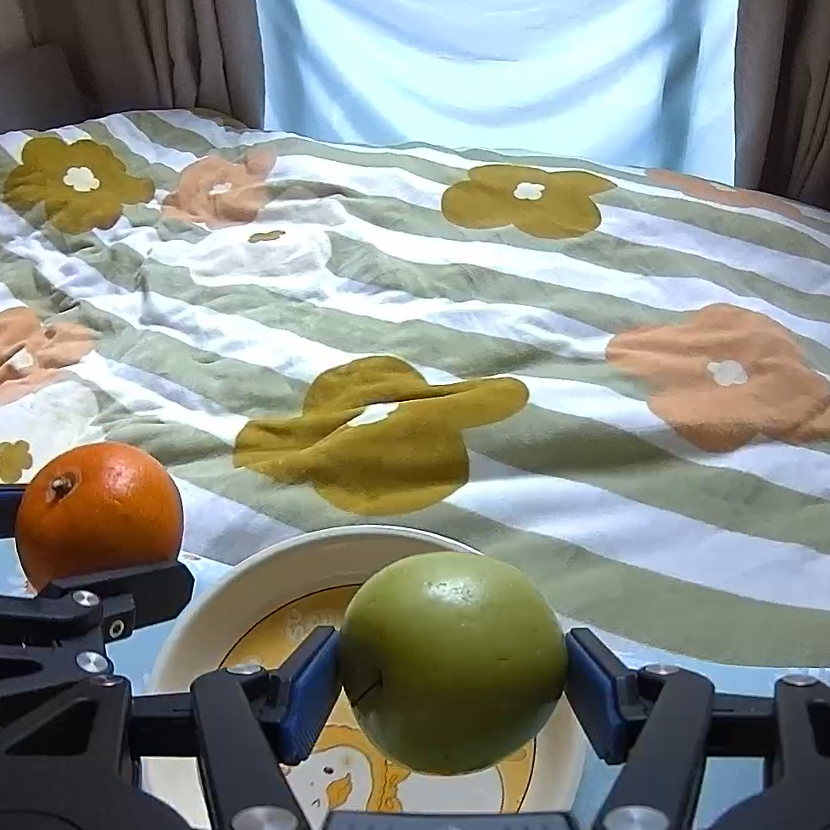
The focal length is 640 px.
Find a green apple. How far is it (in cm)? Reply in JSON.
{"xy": [452, 660], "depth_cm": 11.9}
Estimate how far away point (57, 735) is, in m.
0.074
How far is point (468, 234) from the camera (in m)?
0.896
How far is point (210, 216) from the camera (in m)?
1.021
